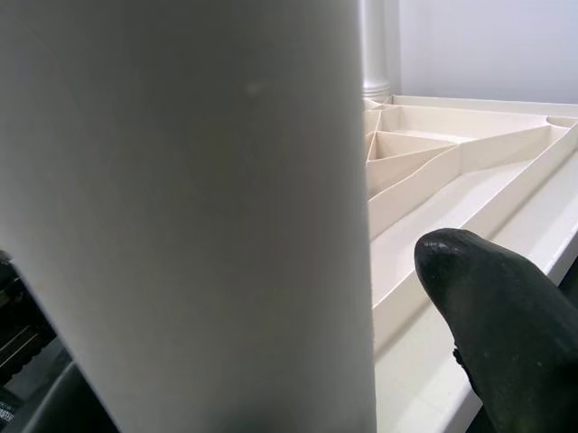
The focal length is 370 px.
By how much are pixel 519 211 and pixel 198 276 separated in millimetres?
287

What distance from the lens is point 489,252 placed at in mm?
77

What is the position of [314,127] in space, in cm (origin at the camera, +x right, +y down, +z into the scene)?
(0.4, -1.4, 6.0)

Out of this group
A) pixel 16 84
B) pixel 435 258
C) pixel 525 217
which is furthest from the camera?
pixel 525 217

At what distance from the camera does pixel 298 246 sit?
63mm

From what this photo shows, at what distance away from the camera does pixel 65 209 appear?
51mm

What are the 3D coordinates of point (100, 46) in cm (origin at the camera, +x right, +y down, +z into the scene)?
(-2.2, -2.0, 4.4)

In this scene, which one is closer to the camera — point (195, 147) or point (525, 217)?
point (195, 147)

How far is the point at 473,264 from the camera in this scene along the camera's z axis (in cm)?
7.7

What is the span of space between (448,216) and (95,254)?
28.9 centimetres

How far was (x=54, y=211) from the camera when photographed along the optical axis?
0.167 ft

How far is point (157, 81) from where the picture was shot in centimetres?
4.6

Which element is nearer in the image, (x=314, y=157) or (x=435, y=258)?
(x=314, y=157)

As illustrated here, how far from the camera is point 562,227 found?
0.800ft

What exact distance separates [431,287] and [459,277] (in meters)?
0.011

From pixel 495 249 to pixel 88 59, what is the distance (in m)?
0.081

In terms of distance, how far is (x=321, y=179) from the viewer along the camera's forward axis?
64 mm
